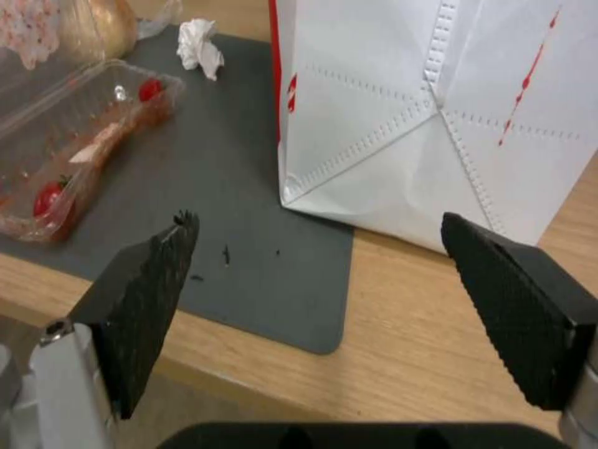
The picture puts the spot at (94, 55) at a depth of 393 millimetres.
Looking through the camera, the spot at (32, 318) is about 203 millimetres away.
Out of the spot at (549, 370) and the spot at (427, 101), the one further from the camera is the spot at (427, 101).
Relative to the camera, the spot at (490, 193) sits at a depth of 209 millimetres.
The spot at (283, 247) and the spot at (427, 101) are 131 millimetres apart.
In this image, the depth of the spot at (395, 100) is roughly 199 millimetres.
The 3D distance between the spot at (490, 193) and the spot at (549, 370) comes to 156 millimetres.
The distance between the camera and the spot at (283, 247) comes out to 246 millimetres.
